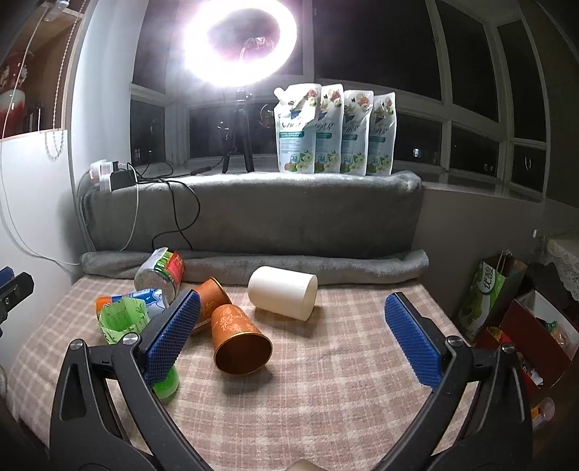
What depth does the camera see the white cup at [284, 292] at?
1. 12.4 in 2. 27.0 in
1. 12.4 in
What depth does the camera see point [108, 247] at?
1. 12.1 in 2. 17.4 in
2. 17.4 in
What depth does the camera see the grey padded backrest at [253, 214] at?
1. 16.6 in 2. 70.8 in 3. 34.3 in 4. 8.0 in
1. 16.6 in
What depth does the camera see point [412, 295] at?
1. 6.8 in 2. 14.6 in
2. 14.6 in
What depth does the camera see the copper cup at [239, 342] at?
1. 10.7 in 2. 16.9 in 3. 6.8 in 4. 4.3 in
1. 10.7 in
